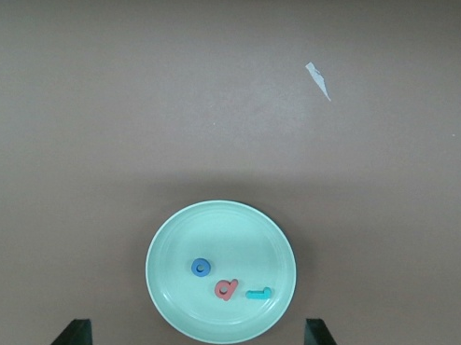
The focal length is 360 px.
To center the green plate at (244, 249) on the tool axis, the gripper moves 1.6 inches right and 1.8 inches down.
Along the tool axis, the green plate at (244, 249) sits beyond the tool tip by 12.6 inches.
